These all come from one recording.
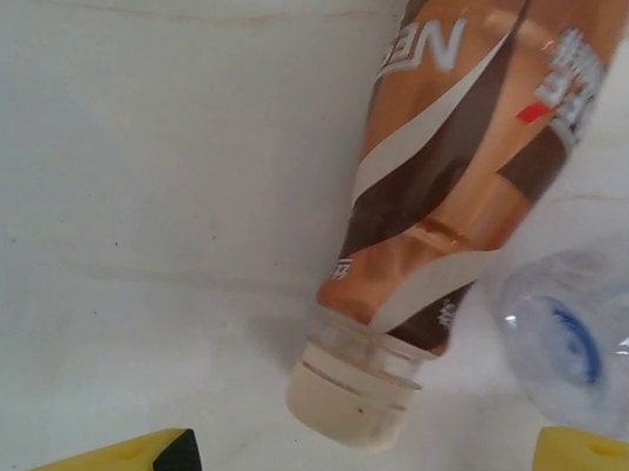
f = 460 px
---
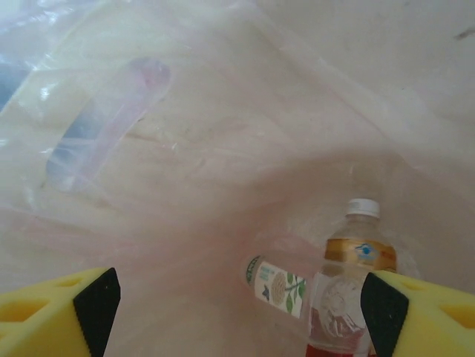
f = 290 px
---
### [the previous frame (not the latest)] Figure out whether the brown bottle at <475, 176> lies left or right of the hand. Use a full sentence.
To reach the brown bottle at <475, 176>, the hand has to go right.

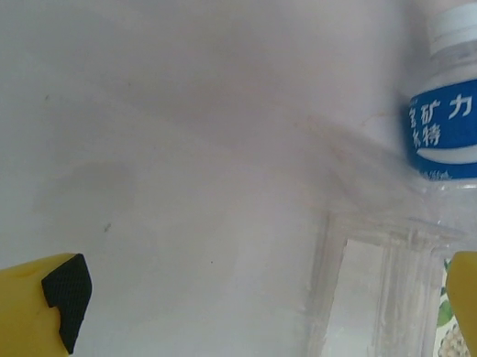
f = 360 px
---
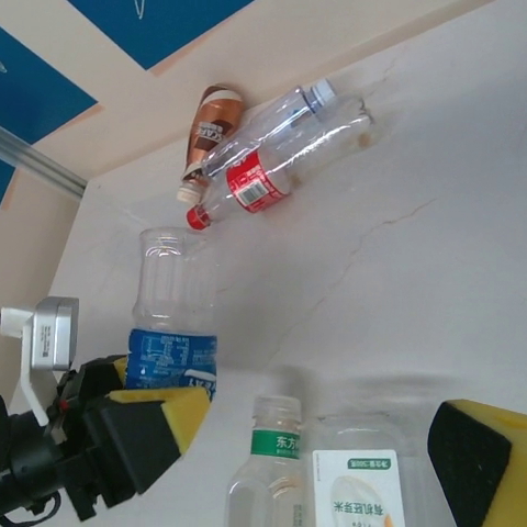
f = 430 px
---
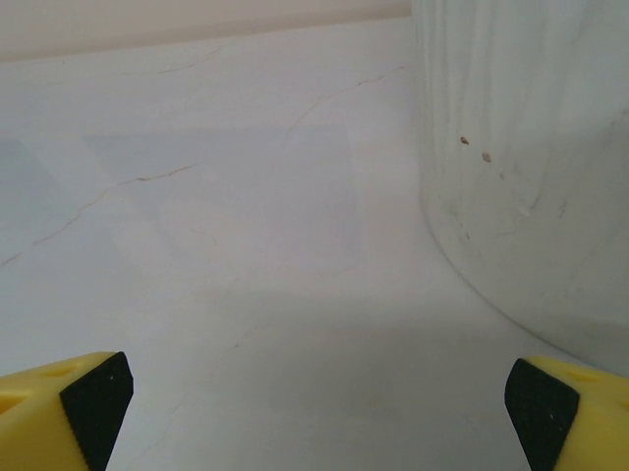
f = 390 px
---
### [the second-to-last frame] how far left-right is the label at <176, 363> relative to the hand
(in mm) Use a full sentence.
Compared with the fingertips, the label at <176, 363> sits off to the side by 27 mm left.

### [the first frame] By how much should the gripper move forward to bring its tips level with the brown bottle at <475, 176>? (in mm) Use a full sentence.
The forward offset of the brown bottle at <475, 176> from the gripper's fingertips along the gripper's axis is 35 mm.

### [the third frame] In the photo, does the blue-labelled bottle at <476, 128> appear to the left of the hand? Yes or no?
no

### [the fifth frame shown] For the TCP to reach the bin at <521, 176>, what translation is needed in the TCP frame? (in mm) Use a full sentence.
Using the gripper's own axes, the move from the fingertips to the bin at <521, 176> is 52 mm right, 41 mm up and 27 mm forward.

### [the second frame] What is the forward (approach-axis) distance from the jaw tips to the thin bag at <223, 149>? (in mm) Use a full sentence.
The axial distance from the jaws to the thin bag at <223, 149> is 131 mm.

